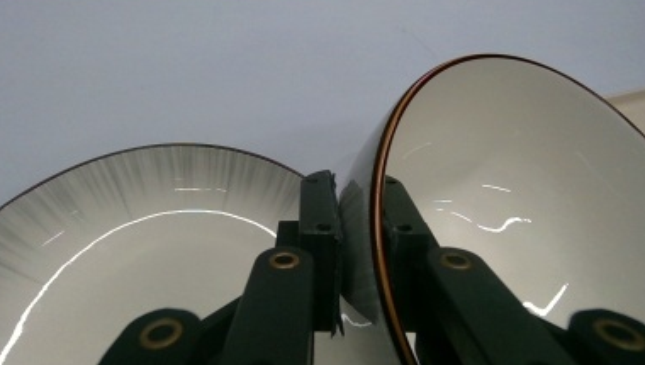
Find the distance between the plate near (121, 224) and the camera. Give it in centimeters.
17.7 centimetres.
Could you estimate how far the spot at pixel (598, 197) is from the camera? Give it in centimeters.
11.9 centimetres.
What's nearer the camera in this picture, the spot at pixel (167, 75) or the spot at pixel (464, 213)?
The spot at pixel (464, 213).
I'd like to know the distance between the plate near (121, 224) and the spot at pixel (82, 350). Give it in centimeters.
5.6 centimetres.
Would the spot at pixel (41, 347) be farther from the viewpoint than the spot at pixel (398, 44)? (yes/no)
No.
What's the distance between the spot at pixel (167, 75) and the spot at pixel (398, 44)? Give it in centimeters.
19.6 centimetres.
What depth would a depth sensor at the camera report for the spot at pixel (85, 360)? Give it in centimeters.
14.6 centimetres.
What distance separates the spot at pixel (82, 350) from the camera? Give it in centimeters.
14.8 centimetres.
